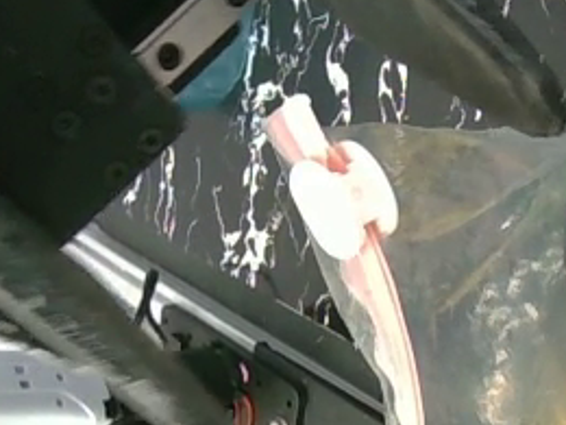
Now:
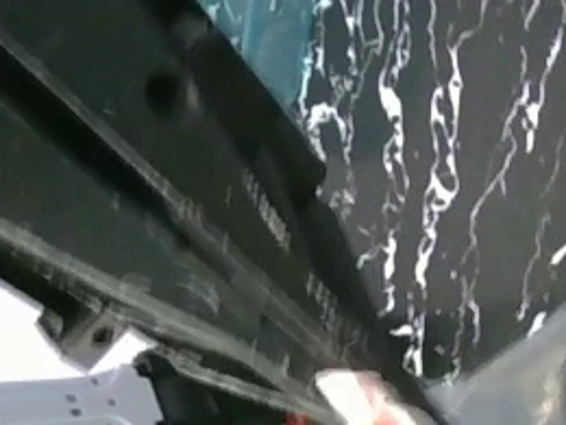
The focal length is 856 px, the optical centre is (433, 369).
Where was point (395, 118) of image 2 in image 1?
[342, 93]
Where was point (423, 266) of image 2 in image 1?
hidden
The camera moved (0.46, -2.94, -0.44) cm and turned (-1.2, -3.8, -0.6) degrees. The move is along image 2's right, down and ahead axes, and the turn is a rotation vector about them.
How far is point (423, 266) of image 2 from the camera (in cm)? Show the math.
In image 1: hidden, so can't triangulate
Depth by eye ≈ 59.0 cm
